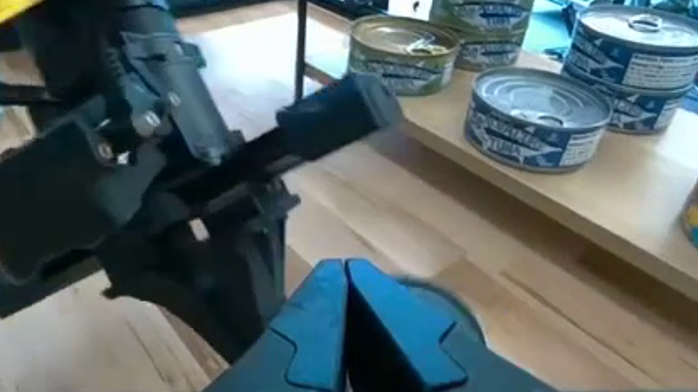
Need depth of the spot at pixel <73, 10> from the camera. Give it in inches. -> 6.8 in from the camera.
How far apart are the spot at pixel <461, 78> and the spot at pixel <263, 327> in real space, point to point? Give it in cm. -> Around 31.3 cm, point to point.
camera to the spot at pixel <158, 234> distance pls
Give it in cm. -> I'd estimate 19.4 cm.
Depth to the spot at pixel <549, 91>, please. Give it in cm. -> Estimated at 37.2 cm.
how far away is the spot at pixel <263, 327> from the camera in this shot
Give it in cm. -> Looks like 20.6 cm.
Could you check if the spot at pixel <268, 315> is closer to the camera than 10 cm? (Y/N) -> N
